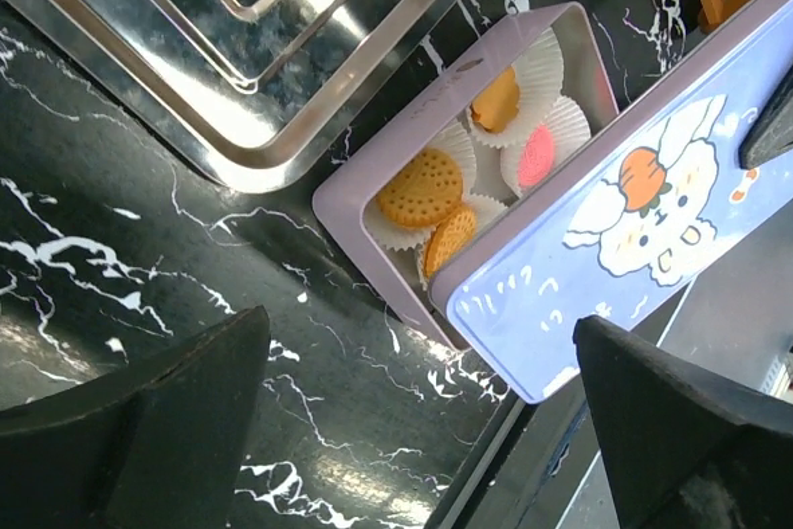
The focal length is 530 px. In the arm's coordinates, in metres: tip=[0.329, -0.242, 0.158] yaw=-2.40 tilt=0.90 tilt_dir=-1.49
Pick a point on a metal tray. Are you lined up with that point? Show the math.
Metal tray: at (258, 35)
Where the gripper would land if lowered straight down: (248, 246)
Offset right in the image ≈ 0.008 m
Offset up in the image ≈ 0.100 m
Image right, in the arm's axes = (cos(yaw), sin(yaw)) = (cos(-2.40), sin(-2.40)) = (-0.737, -0.675)
Image up, in the arm's axes = (-sin(yaw), cos(yaw)) = (0.675, -0.737)
Move = offset right × image right + offset up × image up = 0.008 × (-0.737, -0.675) + 0.100 × (0.675, -0.737) = (0.062, -0.079) m
Target = tip + move = (0.329, -0.242) + (0.062, -0.079) = (0.391, -0.321) m
Length of the move = √(0.062² + (-0.079)²) = 0.100 m
Lined up (within 0.02 m)? 0.100 ≥ 0.02, so no
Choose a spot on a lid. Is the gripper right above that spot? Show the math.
Lid: at (654, 199)
Where the gripper would land if lowered straight down: (248, 246)
Offset right in the image ≈ 0.120 m
Offset up in the image ≈ 0.030 m
Image right, in the arm's axes = (cos(yaw), sin(yaw)) = (cos(-2.40), sin(-2.40)) = (-0.737, -0.675)
Image up, in the arm's axes = (-sin(yaw), cos(yaw)) = (0.675, -0.737)
Move = offset right × image right + offset up × image up = 0.120 × (-0.737, -0.675) + 0.030 × (0.675, -0.737) = (-0.068, -0.103) m
Target = tip + move = (0.329, -0.242) + (-0.068, -0.103) = (0.261, -0.345) m
Length of the move = √((-0.068)² + (-0.103)²) = 0.123 m
Lined up (within 0.02 m)? 0.123 ≥ 0.02, so no
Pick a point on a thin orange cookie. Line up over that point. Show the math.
Thin orange cookie: at (493, 108)
Where the gripper would land if lowered straight down: (248, 246)
Offset right in the image ≈ 0.145 m
Offset up in the image ≈ 0.075 m
Image right, in the arm's axes = (cos(yaw), sin(yaw)) = (cos(-2.40), sin(-2.40)) = (-0.737, -0.675)
Image up, in the arm's axes = (-sin(yaw), cos(yaw)) = (0.675, -0.737)
Move = offset right × image right + offset up × image up = 0.145 × (-0.737, -0.675) + 0.075 × (0.675, -0.737) = (-0.056, -0.153) m
Target = tip + move = (0.329, -0.242) + (-0.056, -0.153) = (0.273, -0.395) m
Length of the move = √((-0.056)² + (-0.153)²) = 0.163 m
Lined up before the move (within 0.02 m)? 0.163 ≥ 0.02, so no
